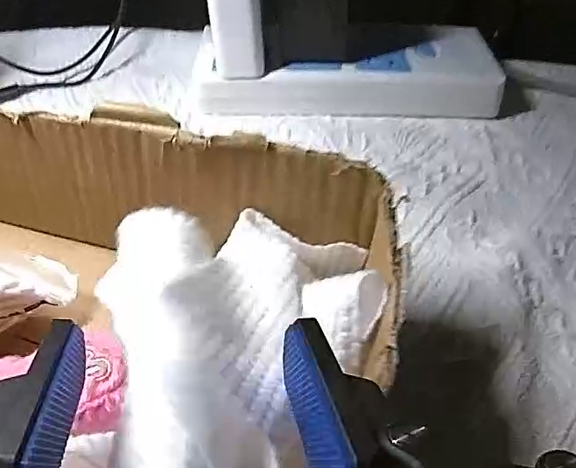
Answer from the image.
please estimate depth for point (336,69)
No need to be exact. Tell me briefly.
Answer: Estimated at 30 cm.
please estimate depth for point (567,31)
No need to be exact. Tell me briefly.
Answer: Estimated at 38 cm.
please estimate depth for point (205,68)
No need to be exact. Tell me briefly.
Answer: Estimated at 31 cm.
